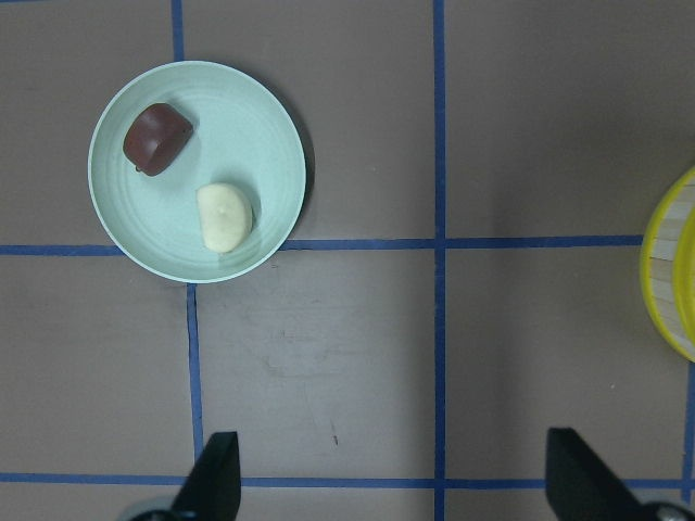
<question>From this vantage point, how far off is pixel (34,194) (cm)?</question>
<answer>About 49.0 centimetres</answer>
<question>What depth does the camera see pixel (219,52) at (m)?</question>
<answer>About 0.470 metres</answer>
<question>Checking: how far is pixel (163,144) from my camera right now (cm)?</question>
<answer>About 44.1 centimetres</answer>
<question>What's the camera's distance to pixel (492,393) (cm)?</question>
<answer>About 49.0 centimetres</answer>
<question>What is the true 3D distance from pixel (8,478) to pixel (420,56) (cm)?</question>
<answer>About 59.2 centimetres</answer>
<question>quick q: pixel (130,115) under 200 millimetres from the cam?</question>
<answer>No</answer>
